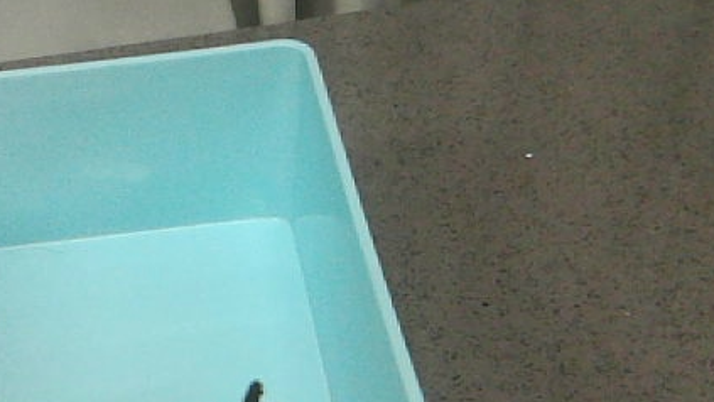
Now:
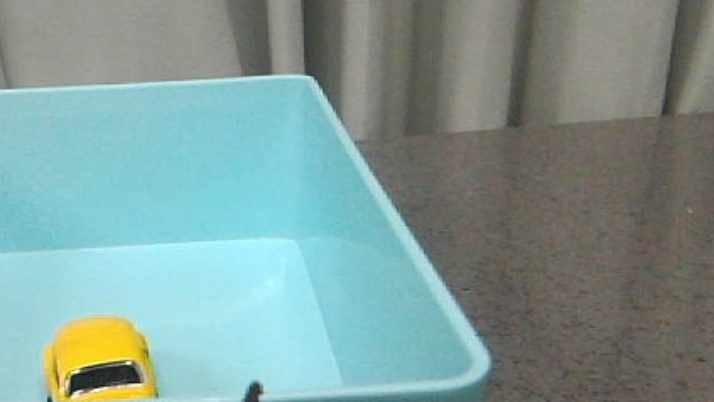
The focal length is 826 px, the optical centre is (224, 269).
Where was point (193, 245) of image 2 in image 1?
[169, 228]
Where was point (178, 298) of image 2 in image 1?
[157, 327]
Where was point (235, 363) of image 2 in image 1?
out of view
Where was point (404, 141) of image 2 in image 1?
[410, 12]
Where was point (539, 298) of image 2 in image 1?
[571, 316]
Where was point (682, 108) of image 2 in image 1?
out of view
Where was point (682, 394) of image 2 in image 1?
out of view
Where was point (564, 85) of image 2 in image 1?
out of view
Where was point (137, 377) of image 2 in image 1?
out of view
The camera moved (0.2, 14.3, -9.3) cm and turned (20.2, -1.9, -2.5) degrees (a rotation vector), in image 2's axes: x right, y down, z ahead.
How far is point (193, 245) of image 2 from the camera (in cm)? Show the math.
Same point in image 1: (169, 228)
Lens distortion: small
Without the rotation = (169, 228) rotated by (-20.2, 1.9, 2.5) degrees = (190, 525)
Disparity in y = 525 − 245 = 280 px
Pixels from centre = 525 − 269 = 256 px
Depth = (focal length × move down − pixels from centre × move ahead) / disparity = (826 × 14.3 − 256 × (-9.3)) / 280 = (11811.8 − (-2380.8)) / 280 = 14192.6 / 280 = 50.7 cm
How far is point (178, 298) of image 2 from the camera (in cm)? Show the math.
Same point in image 1: (157, 327)
Lens distortion: small
Without the rotation = (157, 327) rotated by (-20.2, 1.9, 2.5) degrees = (170, 637)
Disparity in y = 637 − 298 = 339 px
Pixels from centre = 637 − 269 = 368 px
Depth = (focal length × move down − pixels from centre × move ahead) / disparity = (826 × 14.3 − 368 × (-9.3)) / 339 = (11811.8 − (-3422.4)) / 339 = 15234.2 / 339 = 44.9 cm
